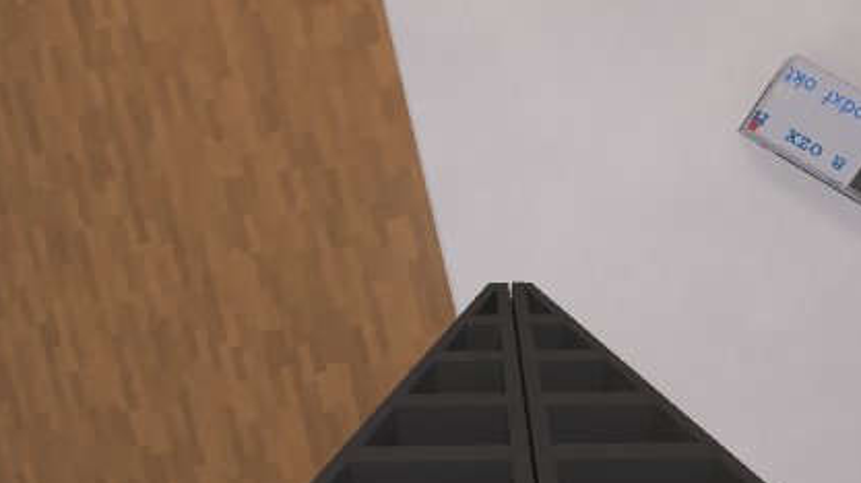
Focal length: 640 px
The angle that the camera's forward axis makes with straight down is 14°.
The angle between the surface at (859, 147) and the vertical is 90°.
